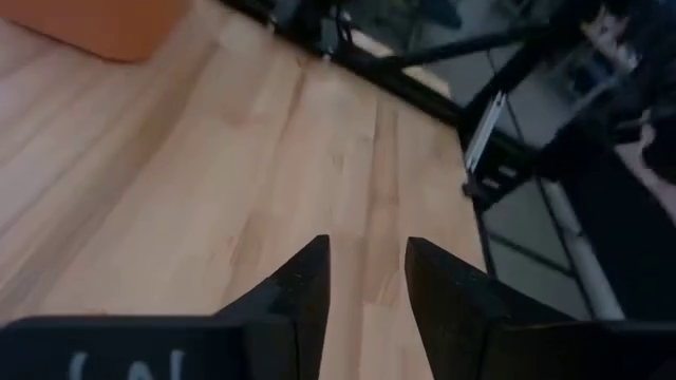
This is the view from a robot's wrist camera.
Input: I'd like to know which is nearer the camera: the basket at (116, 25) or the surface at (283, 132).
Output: the basket at (116, 25)
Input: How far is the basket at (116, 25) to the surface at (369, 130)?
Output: ~35.6 centimeters
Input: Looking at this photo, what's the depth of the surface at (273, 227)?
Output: ~36.3 centimeters
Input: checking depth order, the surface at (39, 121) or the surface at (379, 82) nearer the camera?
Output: the surface at (39, 121)
